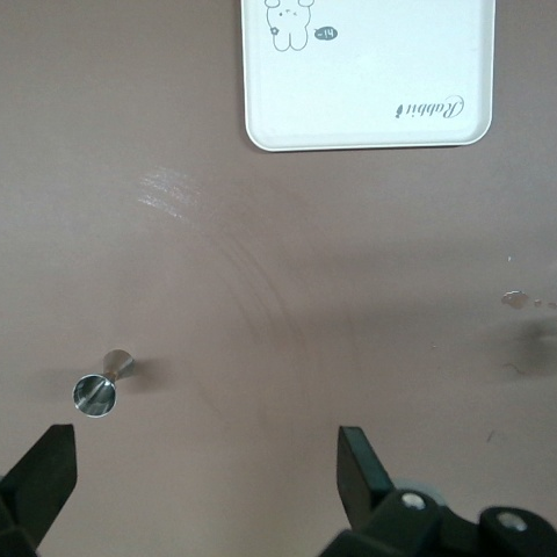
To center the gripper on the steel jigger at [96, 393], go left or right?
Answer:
Left
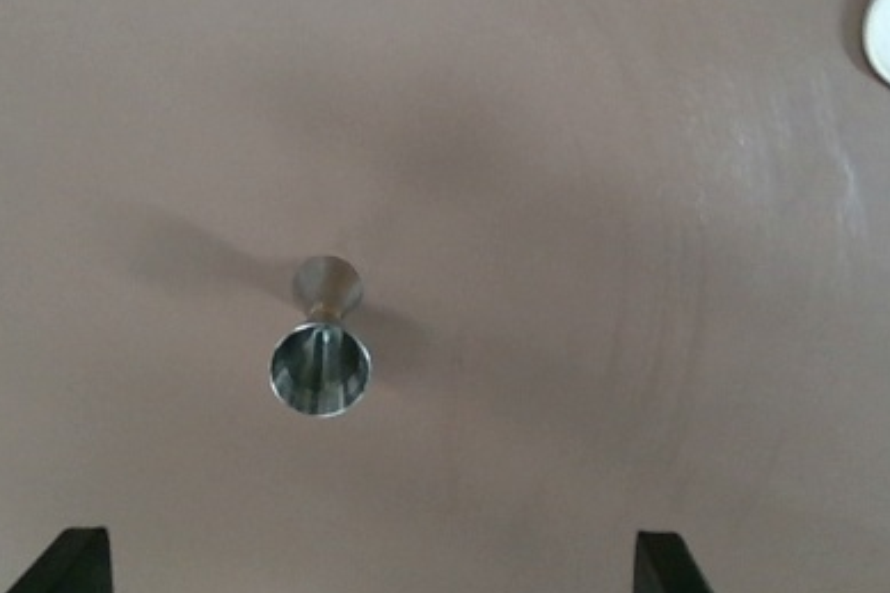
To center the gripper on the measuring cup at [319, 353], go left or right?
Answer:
Left
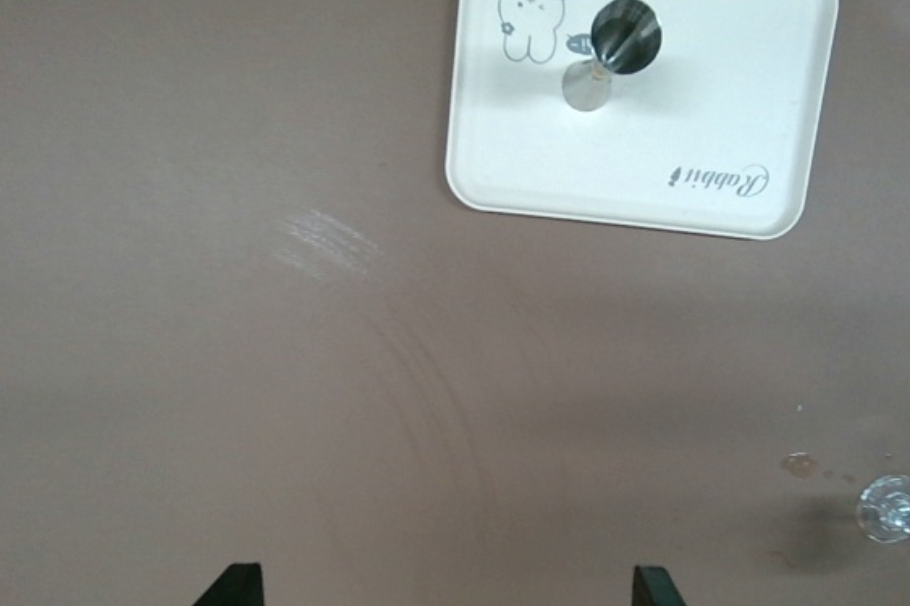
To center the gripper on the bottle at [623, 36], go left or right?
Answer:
Right
